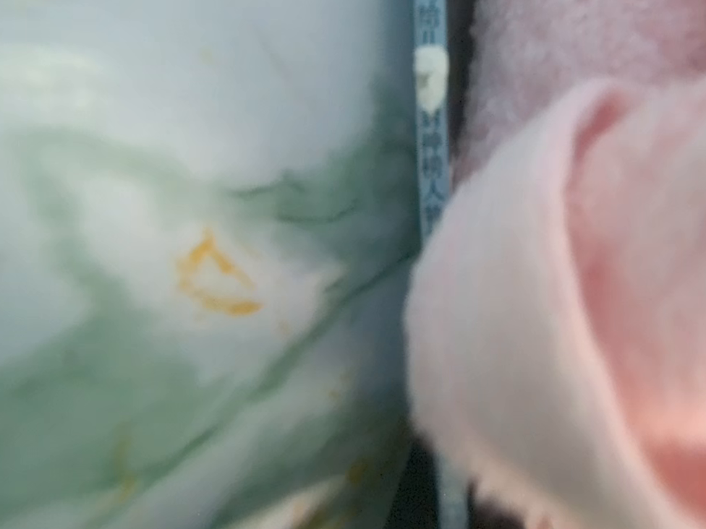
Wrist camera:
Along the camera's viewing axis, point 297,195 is 0.063 metres out.
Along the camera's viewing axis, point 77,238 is 0.049 metres out.
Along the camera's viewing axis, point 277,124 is 0.058 metres out.
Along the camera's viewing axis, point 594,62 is 0.058 metres out.
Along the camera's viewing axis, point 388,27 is 0.066 metres out.
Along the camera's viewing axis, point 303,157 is 0.062 metres out.
